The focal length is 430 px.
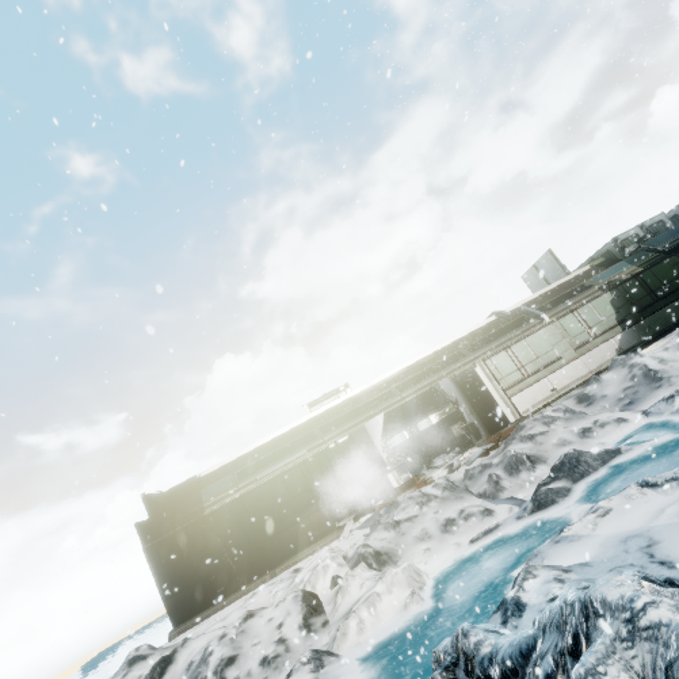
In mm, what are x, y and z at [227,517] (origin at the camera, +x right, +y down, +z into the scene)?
(-3962, 6271, 14839)

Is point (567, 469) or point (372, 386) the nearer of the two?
point (567, 469)

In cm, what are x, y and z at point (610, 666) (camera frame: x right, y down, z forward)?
(160, 194, 255)

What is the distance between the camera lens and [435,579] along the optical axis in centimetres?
896

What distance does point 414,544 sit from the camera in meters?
10.3

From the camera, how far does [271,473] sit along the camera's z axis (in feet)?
51.9

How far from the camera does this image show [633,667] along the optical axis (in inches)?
98.6

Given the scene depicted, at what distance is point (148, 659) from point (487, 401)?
1380cm

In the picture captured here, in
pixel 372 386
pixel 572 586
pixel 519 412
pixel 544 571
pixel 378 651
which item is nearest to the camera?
pixel 572 586

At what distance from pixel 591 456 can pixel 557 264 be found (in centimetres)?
1961

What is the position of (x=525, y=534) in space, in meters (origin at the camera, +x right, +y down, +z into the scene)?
(3.80, 4.05, 8.91)

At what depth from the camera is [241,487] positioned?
15.7 meters

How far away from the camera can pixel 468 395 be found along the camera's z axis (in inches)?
681

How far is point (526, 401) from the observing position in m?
17.3

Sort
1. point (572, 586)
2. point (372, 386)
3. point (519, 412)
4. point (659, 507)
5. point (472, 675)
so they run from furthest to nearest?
1. point (372, 386)
2. point (519, 412)
3. point (659, 507)
4. point (572, 586)
5. point (472, 675)

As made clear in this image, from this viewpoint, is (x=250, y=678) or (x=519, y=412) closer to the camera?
(x=250, y=678)

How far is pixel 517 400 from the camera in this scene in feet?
56.6

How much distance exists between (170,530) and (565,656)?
14653 millimetres

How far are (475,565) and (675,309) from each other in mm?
16730

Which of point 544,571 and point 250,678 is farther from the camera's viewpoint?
point 250,678

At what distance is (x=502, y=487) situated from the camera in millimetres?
11279

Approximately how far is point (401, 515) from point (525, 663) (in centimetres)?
814

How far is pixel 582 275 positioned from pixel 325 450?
1627 cm
